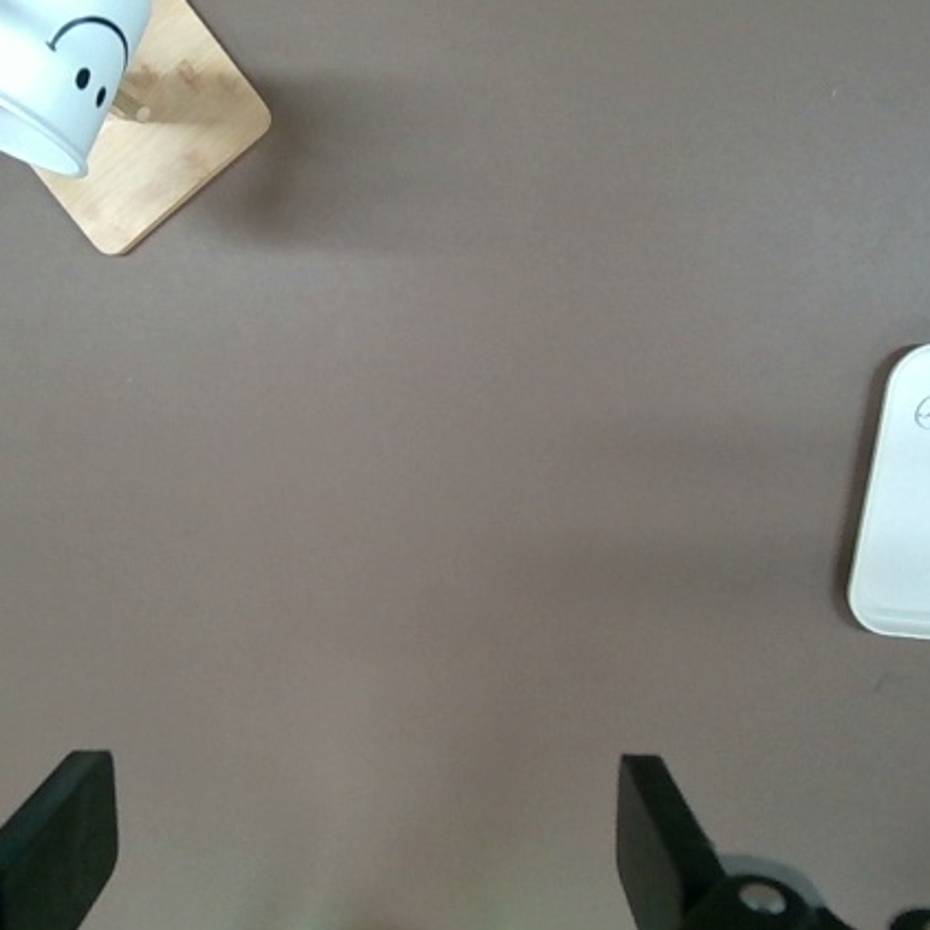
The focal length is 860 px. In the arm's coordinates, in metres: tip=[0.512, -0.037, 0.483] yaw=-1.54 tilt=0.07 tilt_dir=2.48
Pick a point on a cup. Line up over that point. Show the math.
Cup: at (20, 71)
Going straight down, the gripper lands at: (438, 464)
Offset right in the picture ≈ -0.151 m
Offset up in the picture ≈ 0.198 m
Picture right, in the arm's axes = (cos(yaw), sin(yaw)) = (cos(-1.54), sin(-1.54)) = (0.031, -1.000)
Picture up, in the arm's axes = (-sin(yaw), cos(yaw)) = (1.000, 0.031)
Move = offset right * picture right + offset up * picture up = -0.151 * (0.031, -1.000) + 0.198 * (1.000, 0.031) = (0.193, 0.157) m
New position = tip + move = (0.512, -0.037) + (0.193, 0.157) = (0.705, 0.120) m
Distance to move = sqrt(0.193^2 + 0.157^2) = 0.249 m
Lined up before moving (within 0.02 m)? 0.249 >= 0.02, so no
